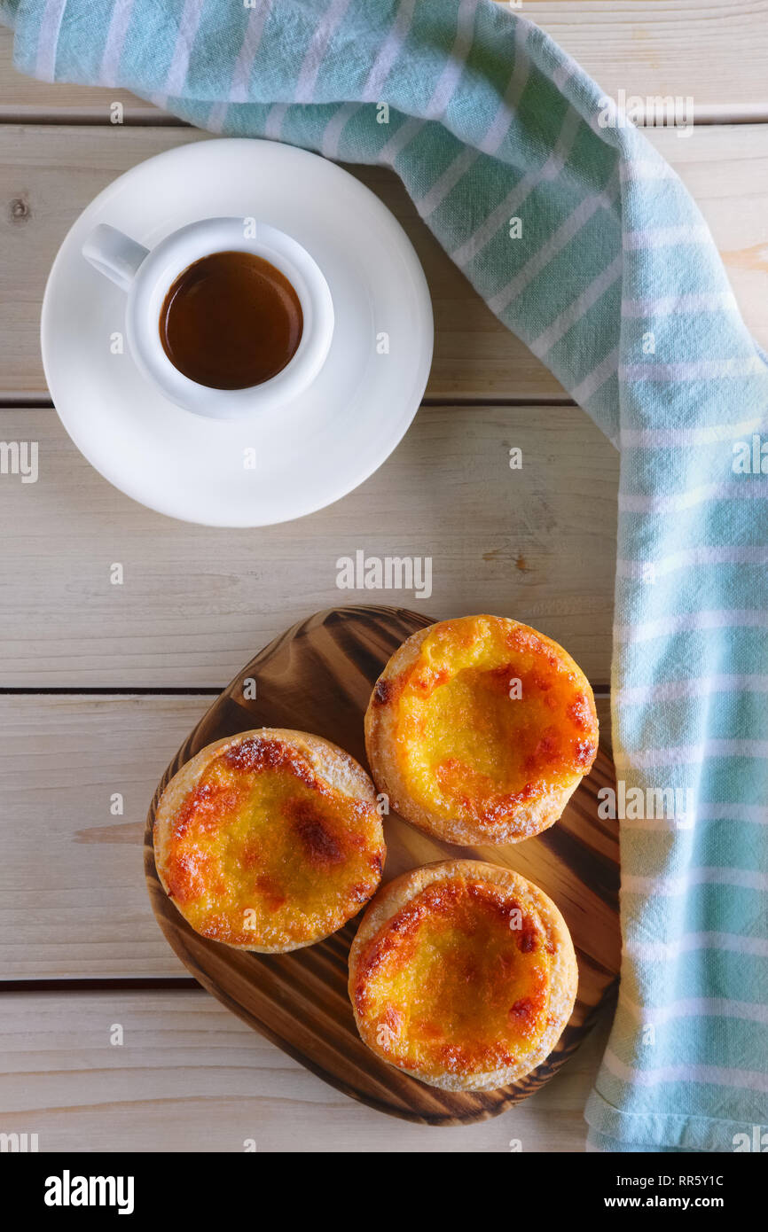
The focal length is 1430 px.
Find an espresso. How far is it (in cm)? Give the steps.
Position in the image: (231, 321)
Edges: (160, 339), (300, 303)
Apparent size = sqrt((300 - 160)^2 + (339 - 303)^2) = 145 px
Actual size: about 4.7 cm
Depth = focal length * actual size / apparent size = 1430 * 4.7 / 145 = 46.4 cm
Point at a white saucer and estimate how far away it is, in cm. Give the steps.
Position in the image: (278, 439)
Edges: (116, 487), (372, 195)
Apparent size = sqrt((372 - 116)^2 + (487 - 195)^2) = 388 px
Actual size: about 13.0 cm
Depth = focal length * actual size / apparent size = 1430 * 13.0 / 388 = 47.9 cm
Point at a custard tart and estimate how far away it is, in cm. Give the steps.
Position in the image: (481, 729)
Edges: (370, 764), (591, 695)
Apparent size = sqrt((591 - 370)^2 + (764 - 695)^2) = 232 px
Actual size: about 7.4 cm
Depth = focal length * actual size / apparent size = 1430 * 7.4 / 232 = 45.6 cm
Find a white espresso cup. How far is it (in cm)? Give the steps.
Position in the image: (164, 272)
Edges: (82, 245), (325, 361)
Apparent size = sqrt((325 - 82)^2 + (361 - 245)^2) = 269 px
Actual size: about 8.5 cm
Depth = focal length * actual size / apparent size = 1430 * 8.5 / 269 = 45.2 cm
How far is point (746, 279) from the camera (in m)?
0.507
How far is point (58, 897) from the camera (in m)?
0.503
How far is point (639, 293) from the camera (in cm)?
46.6
